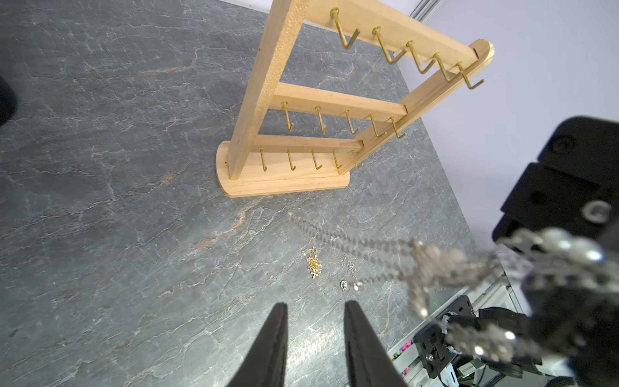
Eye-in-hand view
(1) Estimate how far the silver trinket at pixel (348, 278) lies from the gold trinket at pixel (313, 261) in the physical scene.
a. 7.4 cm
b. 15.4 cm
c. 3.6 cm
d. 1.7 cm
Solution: a
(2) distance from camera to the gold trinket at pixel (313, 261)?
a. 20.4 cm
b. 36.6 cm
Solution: b
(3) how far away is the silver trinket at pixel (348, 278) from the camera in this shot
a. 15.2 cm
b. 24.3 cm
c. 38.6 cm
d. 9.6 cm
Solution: c
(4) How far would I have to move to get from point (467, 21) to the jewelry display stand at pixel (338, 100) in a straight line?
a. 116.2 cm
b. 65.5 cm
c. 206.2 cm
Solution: b
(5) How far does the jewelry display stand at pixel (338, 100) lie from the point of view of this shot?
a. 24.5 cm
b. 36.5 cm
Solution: a
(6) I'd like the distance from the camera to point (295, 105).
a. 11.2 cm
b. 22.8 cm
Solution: b
